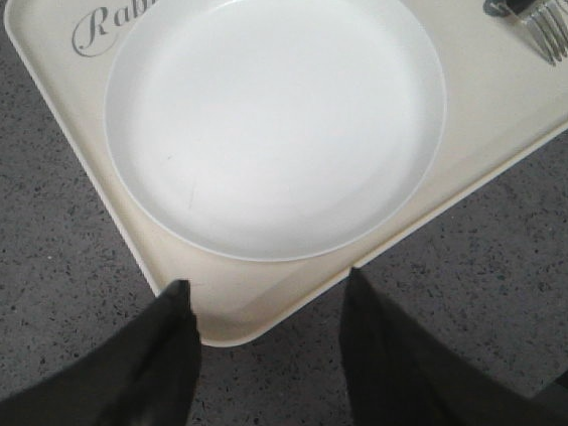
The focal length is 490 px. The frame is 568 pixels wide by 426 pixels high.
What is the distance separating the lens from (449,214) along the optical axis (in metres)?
0.26

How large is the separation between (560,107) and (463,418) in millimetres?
261

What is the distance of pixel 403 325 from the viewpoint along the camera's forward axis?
96mm

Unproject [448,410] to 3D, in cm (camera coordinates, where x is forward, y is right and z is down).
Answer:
(7.0, 2.3, 2.7)

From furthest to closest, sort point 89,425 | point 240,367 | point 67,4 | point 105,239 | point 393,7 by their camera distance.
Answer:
point 67,4 → point 393,7 → point 105,239 → point 240,367 → point 89,425

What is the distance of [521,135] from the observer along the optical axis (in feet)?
0.90

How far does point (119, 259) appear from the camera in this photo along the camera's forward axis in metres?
0.27

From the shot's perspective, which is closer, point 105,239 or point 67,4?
point 105,239

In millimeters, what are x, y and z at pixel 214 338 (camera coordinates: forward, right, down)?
(244, -35, 62)

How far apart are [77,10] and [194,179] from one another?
14.5 cm

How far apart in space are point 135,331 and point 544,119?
0.856 feet

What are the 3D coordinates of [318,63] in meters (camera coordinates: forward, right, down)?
(0.292, 0.021, -0.089)

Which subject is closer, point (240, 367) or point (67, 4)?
point (240, 367)

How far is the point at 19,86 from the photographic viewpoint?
302 millimetres

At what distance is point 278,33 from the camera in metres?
0.30

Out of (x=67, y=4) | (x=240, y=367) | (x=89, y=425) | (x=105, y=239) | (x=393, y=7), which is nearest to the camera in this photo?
(x=89, y=425)

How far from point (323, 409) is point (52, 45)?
0.27m

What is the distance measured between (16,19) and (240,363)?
251mm

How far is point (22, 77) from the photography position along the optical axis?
11.96 inches

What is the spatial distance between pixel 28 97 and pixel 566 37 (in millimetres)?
318

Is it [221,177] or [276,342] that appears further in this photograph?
[221,177]

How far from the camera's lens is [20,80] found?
0.30 meters

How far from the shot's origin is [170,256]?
0.26 metres
